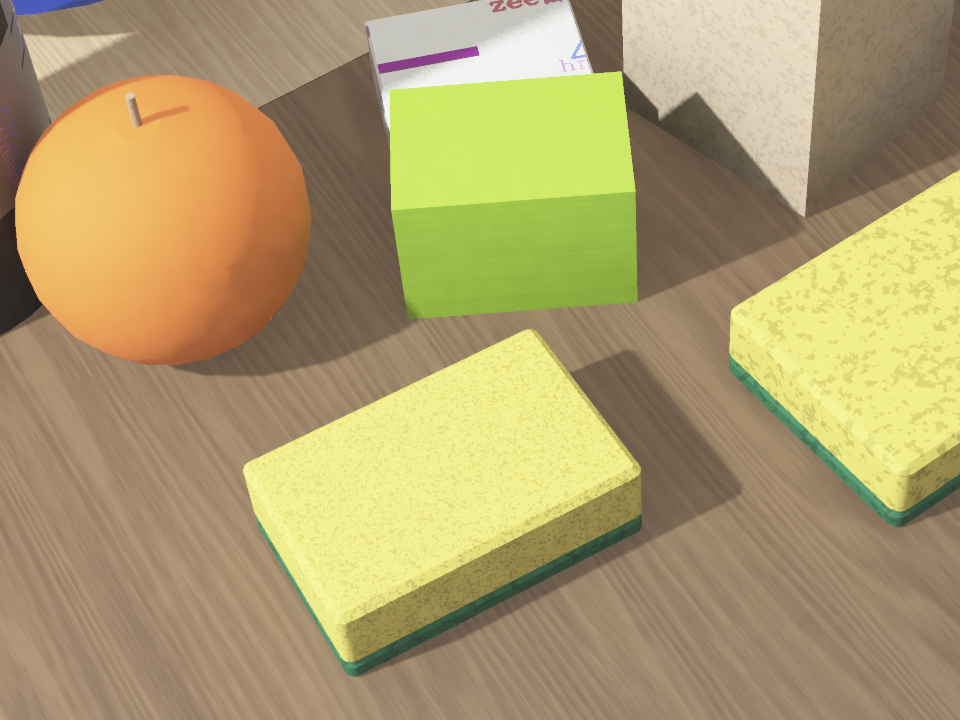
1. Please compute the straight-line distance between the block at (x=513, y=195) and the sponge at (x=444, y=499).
roughly 8.9 cm
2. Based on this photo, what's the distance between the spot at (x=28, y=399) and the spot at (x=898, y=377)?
roughly 24.0 cm
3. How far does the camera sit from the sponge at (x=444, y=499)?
roughly 51.7 cm
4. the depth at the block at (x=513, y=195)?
roughly 55.5 cm
